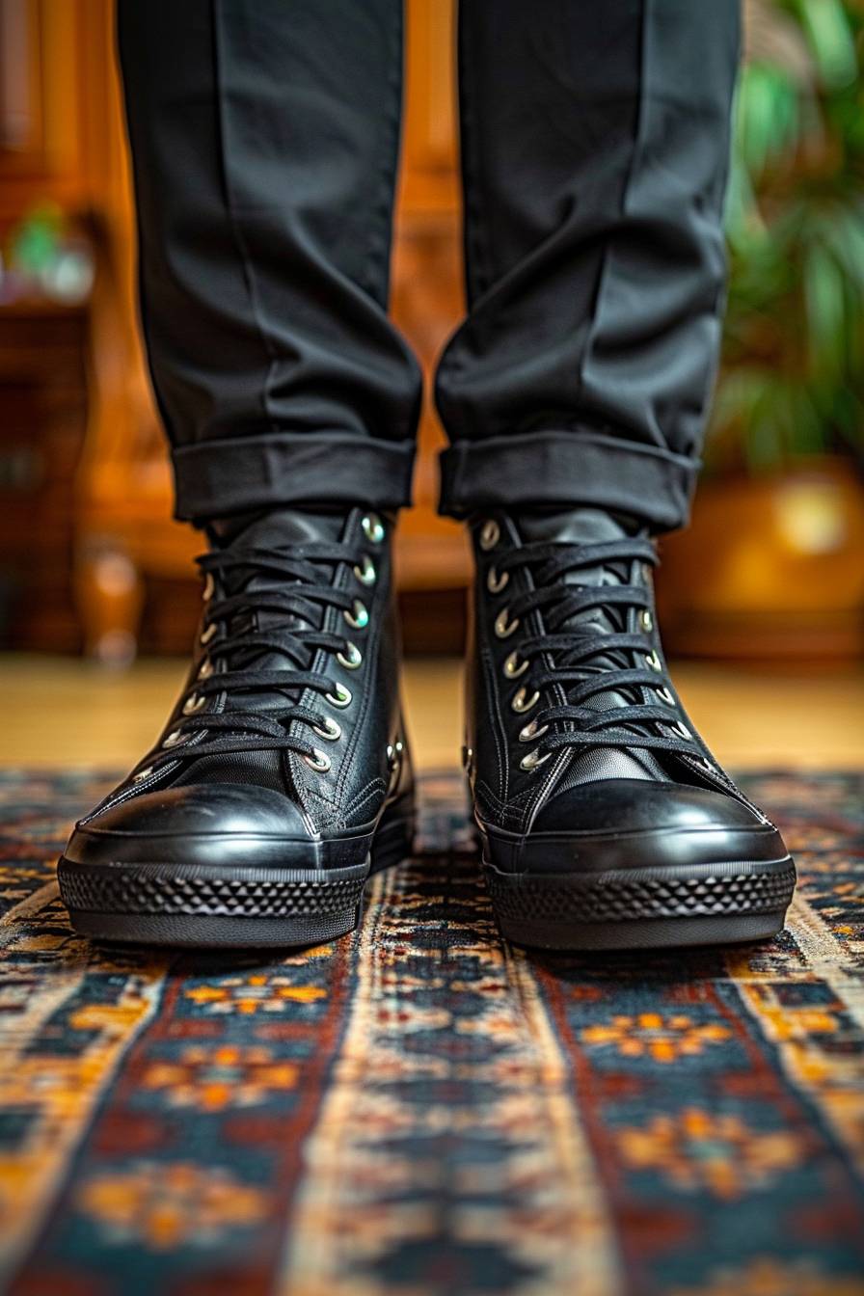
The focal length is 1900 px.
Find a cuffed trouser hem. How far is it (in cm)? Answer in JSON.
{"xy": [566, 475], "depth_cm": 75.5}
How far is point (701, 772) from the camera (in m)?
0.70
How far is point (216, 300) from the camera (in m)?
0.77
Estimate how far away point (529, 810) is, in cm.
68.6
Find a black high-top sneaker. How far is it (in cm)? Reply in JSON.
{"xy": [264, 753], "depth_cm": 70.9}
